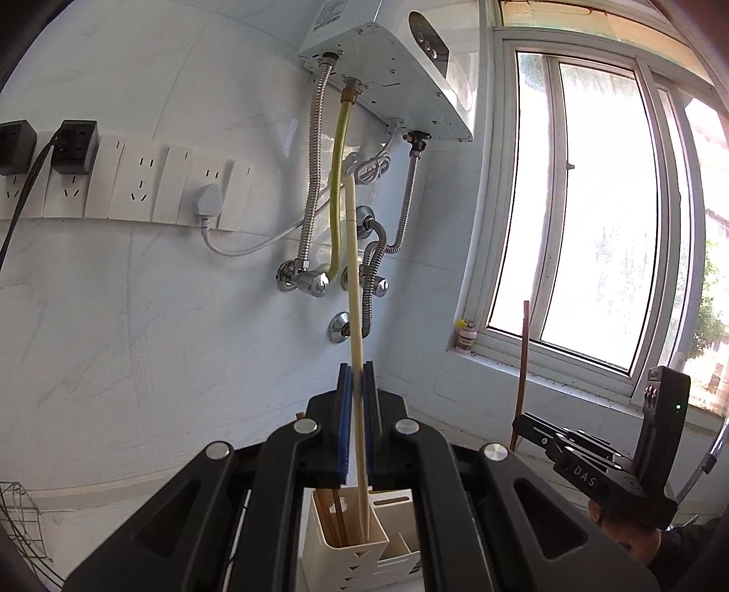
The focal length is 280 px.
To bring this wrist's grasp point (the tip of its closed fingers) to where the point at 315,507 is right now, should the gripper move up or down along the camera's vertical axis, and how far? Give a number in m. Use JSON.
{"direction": "down", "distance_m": 0.157}

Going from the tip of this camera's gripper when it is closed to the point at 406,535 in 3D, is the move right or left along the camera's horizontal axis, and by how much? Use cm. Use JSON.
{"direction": "right", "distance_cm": 5.6}

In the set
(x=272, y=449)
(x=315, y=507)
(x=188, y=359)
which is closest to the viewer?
(x=272, y=449)

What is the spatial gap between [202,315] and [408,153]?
20.93 inches

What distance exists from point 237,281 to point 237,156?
166 mm

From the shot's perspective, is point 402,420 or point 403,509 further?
point 403,509

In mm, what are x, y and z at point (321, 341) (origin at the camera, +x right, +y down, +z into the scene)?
(-74, 67, 521)

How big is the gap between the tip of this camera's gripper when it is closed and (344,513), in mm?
237

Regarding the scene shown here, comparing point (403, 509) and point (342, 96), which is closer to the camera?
point (403, 509)

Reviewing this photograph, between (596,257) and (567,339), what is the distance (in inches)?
9.03

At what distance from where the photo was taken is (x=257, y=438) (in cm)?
45.0

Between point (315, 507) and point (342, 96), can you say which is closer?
point (315, 507)

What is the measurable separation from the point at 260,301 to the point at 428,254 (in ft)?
1.41

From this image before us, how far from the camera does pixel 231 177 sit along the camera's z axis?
0.29 m

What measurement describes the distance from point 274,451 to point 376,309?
57.6 centimetres

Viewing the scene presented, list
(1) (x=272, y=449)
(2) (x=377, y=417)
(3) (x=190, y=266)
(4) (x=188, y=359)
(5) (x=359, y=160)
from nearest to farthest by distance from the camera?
1. (1) (x=272, y=449)
2. (2) (x=377, y=417)
3. (3) (x=190, y=266)
4. (4) (x=188, y=359)
5. (5) (x=359, y=160)

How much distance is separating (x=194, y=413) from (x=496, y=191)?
0.79 m

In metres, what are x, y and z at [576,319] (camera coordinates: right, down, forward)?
(0.551, 0.037, 0.562)

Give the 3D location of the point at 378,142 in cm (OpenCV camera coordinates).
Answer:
(3.5, -31.8, 48.1)

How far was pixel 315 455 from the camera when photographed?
0.07 m

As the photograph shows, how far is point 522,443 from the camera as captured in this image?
522mm

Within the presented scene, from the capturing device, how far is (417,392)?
695 millimetres

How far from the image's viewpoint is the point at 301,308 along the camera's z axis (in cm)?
45.9

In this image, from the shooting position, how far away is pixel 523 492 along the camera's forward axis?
51mm

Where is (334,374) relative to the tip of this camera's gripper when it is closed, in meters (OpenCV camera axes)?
(-0.055, 0.110, 0.450)

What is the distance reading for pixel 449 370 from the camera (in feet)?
2.10

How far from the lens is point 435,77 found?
28.8cm
